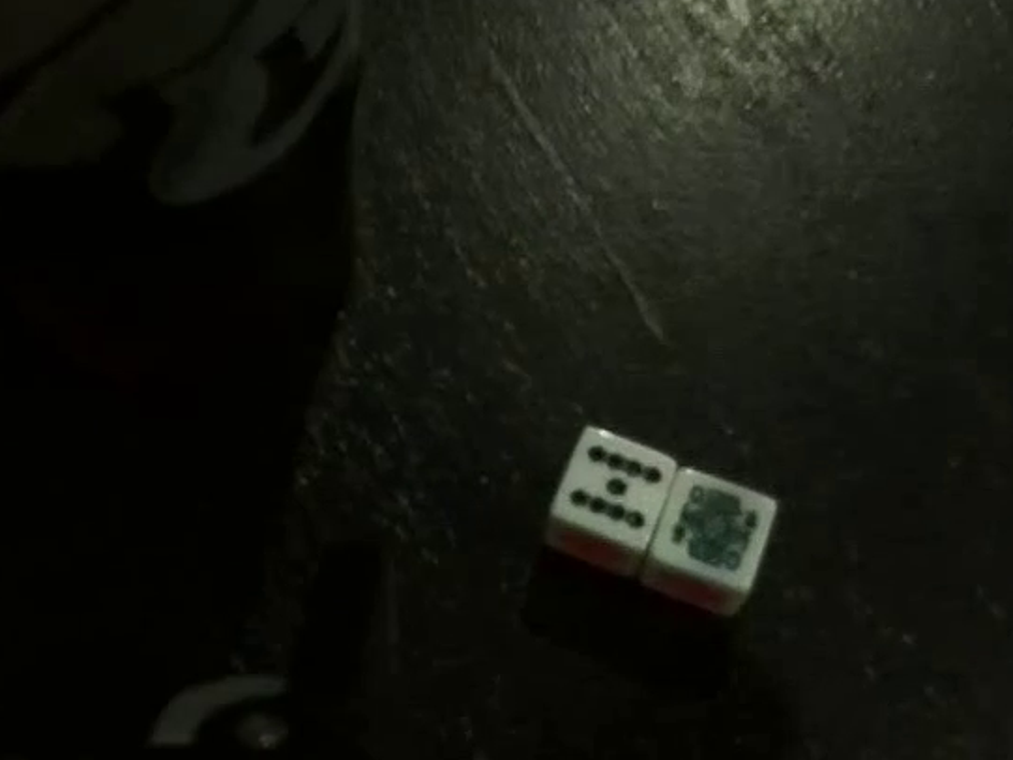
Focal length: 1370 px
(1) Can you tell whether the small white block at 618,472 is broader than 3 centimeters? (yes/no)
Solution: no
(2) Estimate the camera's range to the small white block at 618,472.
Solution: Maybe 206 millimeters.
